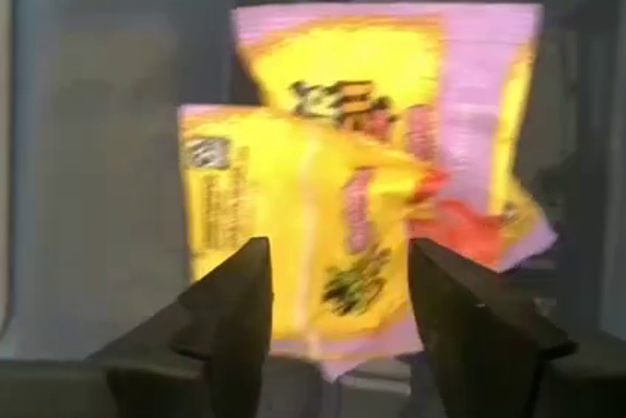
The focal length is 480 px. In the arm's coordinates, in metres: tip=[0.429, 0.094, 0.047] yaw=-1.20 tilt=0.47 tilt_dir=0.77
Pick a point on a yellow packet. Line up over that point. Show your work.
Yellow packet: at (311, 246)
Where the gripper would land: (352, 261)
Offset right in the image ~ -0.011 m
Offset up in the image ~ 0.004 m
Image right, in the arm's axes = (cos(yaw), sin(yaw)) = (cos(-1.20), sin(-1.20)) = (0.362, -0.932)
Image up, in the arm's axes = (-sin(yaw), cos(yaw)) = (0.932, 0.362)
Move = offset right * image right + offset up * image up = -0.011 * (0.362, -0.932) + 0.004 * (0.932, 0.362) = (0.000, 0.012) m
New position = tip + move = (0.429, 0.094) + (0.000, 0.012) = (0.429, 0.106) m
Length of the move = sqrt(0.000**2 + 0.012**2) = 0.012 m
Lined up to begin with (within 0.02 m)? 0.012 < 0.02, so yes
